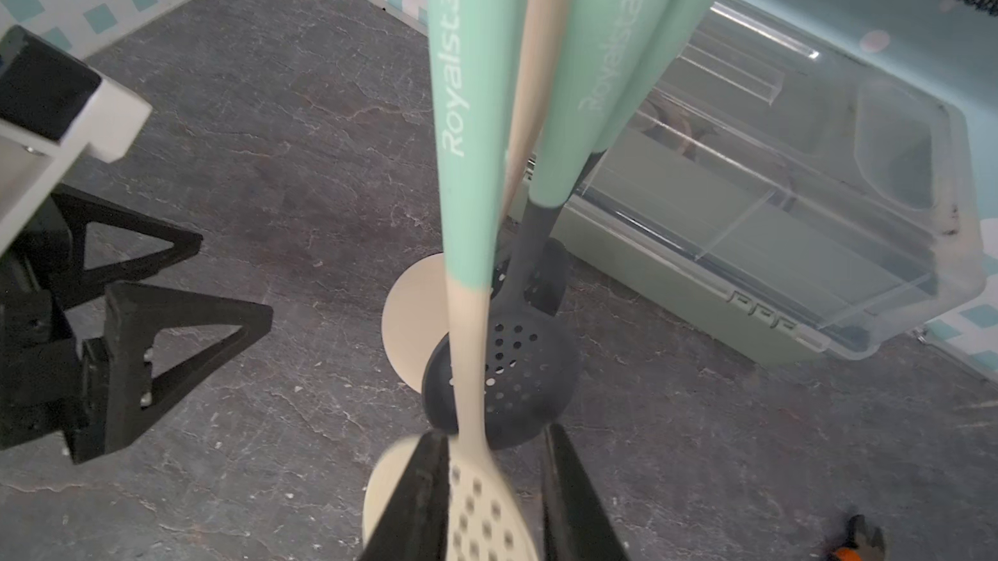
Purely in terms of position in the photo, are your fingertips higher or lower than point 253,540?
higher
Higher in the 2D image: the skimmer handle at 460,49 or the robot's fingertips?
the skimmer handle at 460,49
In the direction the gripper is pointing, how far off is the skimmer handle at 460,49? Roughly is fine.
about 1 in
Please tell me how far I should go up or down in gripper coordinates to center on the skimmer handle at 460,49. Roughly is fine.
up by 3 in
